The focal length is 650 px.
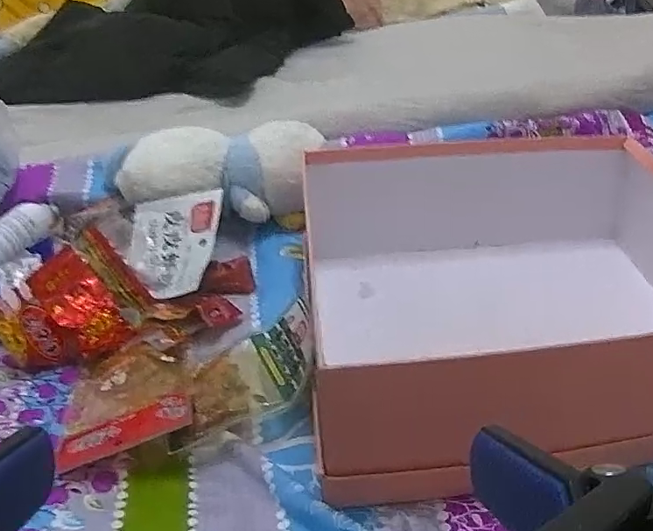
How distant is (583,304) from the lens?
1.860 ft

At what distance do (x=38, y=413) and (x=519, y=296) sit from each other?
1.418ft

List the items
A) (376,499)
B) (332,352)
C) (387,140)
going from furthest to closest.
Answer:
(387,140) > (332,352) > (376,499)

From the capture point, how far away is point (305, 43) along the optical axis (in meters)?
1.114

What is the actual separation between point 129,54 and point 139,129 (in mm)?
161

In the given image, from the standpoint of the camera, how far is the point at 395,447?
0.369 meters

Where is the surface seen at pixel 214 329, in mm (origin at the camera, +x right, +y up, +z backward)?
(-97, -56, -559)

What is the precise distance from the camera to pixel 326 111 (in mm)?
827

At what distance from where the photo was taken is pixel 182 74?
0.945m

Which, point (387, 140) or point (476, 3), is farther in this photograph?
point (476, 3)

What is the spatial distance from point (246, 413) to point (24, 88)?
2.430 feet

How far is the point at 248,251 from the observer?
2.162 ft

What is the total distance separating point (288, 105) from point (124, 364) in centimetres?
49.3

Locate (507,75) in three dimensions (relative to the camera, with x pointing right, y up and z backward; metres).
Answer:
(0.268, 0.276, -0.900)

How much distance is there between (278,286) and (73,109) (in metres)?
0.512

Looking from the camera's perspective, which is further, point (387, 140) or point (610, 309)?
point (387, 140)

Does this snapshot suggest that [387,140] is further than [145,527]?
Yes

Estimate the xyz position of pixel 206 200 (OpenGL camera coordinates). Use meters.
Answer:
(-0.116, 0.064, -0.622)

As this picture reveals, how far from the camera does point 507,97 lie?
0.859 metres

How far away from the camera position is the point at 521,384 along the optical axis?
0.349 meters

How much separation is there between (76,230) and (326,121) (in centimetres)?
34.6

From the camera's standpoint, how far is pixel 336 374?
33.8cm

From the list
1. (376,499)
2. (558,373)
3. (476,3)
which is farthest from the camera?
(476,3)
